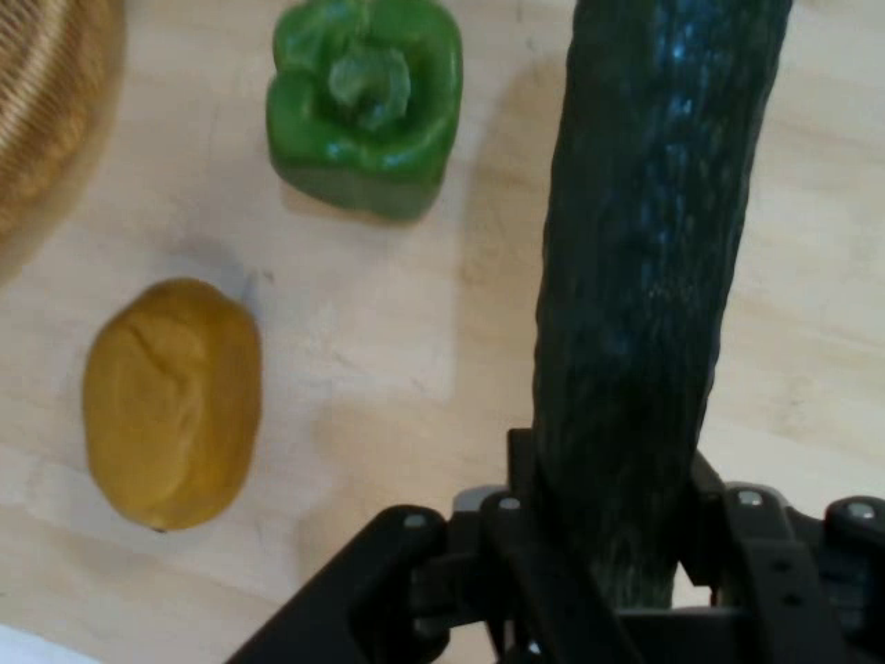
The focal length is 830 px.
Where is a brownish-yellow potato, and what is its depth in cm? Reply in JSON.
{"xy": [173, 401], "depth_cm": 29.0}
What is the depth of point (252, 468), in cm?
34.1
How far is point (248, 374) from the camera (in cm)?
32.4
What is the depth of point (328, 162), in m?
0.280
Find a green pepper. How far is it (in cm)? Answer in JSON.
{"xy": [367, 104], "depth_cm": 27.9}
